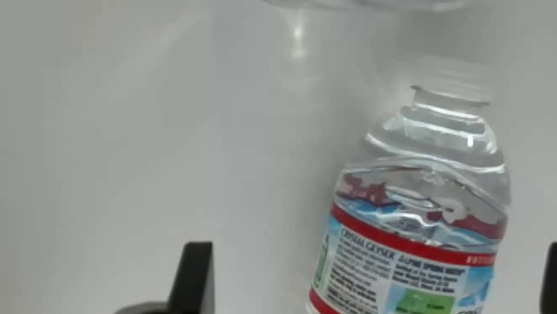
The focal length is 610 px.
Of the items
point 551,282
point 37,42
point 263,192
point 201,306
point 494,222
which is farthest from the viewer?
point 263,192

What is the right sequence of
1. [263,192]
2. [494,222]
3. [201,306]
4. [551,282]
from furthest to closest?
[263,192] → [494,222] → [551,282] → [201,306]

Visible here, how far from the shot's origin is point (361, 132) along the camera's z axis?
253mm

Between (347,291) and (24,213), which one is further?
(24,213)

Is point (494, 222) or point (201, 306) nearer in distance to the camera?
point (201, 306)

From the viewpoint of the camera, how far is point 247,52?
23.9 centimetres

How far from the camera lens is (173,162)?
247 mm

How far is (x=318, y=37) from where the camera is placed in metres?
0.24

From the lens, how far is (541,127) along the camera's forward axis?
0.26 metres

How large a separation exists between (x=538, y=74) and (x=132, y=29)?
163 millimetres

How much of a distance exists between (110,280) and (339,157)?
11.0 cm

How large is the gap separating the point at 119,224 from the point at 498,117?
164 millimetres

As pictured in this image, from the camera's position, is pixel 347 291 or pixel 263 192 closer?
pixel 347 291

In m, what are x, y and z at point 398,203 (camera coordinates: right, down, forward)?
(0.039, 0.015, 0.203)

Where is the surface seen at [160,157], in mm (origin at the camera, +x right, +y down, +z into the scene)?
(-48, 0, 246)

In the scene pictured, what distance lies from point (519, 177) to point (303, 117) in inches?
3.90

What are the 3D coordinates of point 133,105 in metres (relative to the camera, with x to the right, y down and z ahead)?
(-0.057, -0.020, 0.239)

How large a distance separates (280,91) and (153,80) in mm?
50

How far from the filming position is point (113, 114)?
23.9 centimetres

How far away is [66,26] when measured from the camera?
0.23 m

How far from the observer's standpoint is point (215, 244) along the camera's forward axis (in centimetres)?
25.8

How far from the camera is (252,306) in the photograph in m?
0.27
